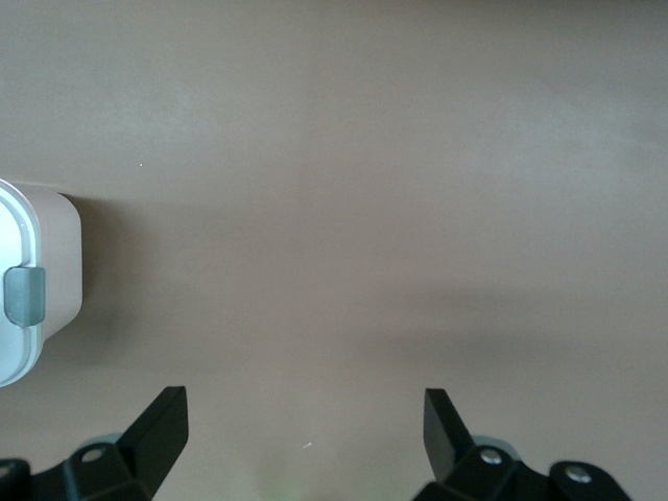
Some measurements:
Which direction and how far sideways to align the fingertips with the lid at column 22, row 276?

left 305 mm

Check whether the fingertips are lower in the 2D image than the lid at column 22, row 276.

yes

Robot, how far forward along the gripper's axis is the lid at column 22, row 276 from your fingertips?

246 mm

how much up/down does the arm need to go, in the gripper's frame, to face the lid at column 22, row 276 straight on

up 8 mm

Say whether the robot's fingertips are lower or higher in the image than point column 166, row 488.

higher

